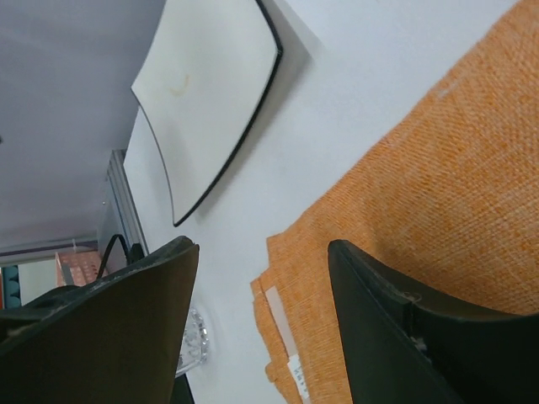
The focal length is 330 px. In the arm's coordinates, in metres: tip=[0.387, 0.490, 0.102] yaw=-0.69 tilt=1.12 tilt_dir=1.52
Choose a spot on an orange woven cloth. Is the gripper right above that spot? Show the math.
Orange woven cloth: pixel (439, 201)
Going straight down, the gripper lands at: (356, 231)
Error right in the picture ~ 0.053 m
Error up in the picture ~ 0.020 m
Picture right, in the arm's axes = (cos(yaw), sin(yaw)) = (cos(-0.69), sin(-0.69)) = (0.771, -0.637)
Picture up, in the arm's axes = (-sin(yaw), cos(yaw)) = (0.637, 0.771)
Move = error right * picture right + error up * picture up = 0.053 * (0.771, -0.637) + 0.020 * (0.637, 0.771) = (0.054, -0.018) m
New position = tip + move = (0.387, 0.490) + (0.054, -0.018) = (0.441, 0.472) m
Distance to move = sqrt(0.054**2 + (-0.018)**2) = 0.057 m
Lined up (within 0.02 m)? 0.057 >= 0.02, so no
